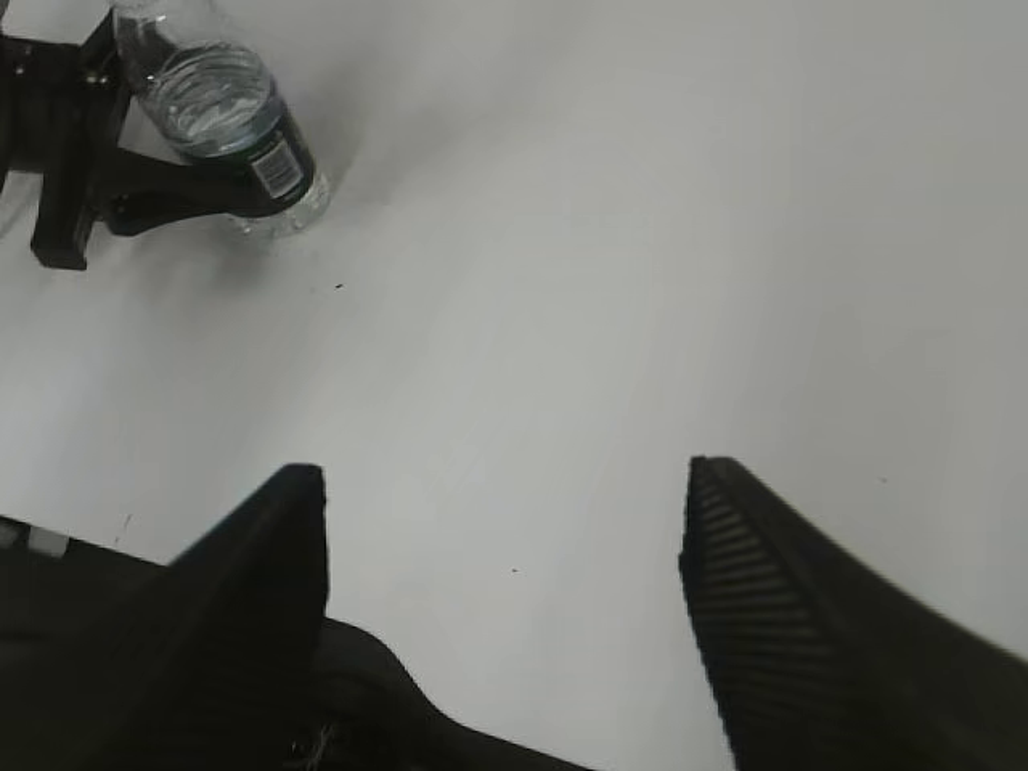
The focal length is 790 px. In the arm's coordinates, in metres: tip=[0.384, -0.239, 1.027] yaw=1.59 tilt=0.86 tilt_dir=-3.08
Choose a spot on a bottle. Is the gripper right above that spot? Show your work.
Bottle: pixel (225, 119)
Spot straight below the gripper: (526, 653)
Gap right in the picture ≈ -0.138 m
Gap up in the picture ≈ 0.234 m
Picture right, in the arm's axes = (cos(yaw), sin(yaw)) = (cos(1.59), sin(1.59)) = (-0.019, 1.000)
Picture up, in the arm's axes = (-sin(yaw), cos(yaw)) = (-1.000, -0.019)
Move = gap right × picture right + gap up × picture up = -0.138 × (-0.019, 1.000) + 0.234 × (-1.000, -0.019) = (-0.231, -0.142) m
Goal = tip + move = (0.384, -0.239) + (-0.231, -0.142) = (0.153, -0.381) m
Length of the move = √((-0.231)² + (-0.142)²) = 0.271 m
Lined up (within 0.02 m)? 0.271 ≥ 0.02, so no
